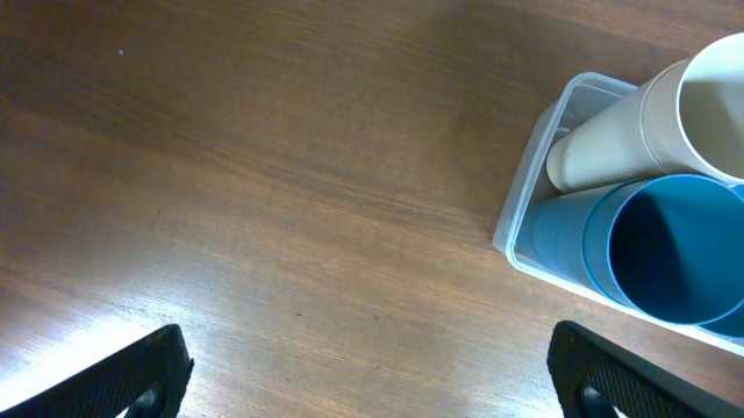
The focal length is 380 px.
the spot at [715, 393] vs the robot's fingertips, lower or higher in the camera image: lower
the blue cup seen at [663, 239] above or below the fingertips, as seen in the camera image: above
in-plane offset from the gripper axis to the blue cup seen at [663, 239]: right by 8.8 inches, then down by 2.9 inches
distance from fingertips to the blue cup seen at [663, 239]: 11.6 inches
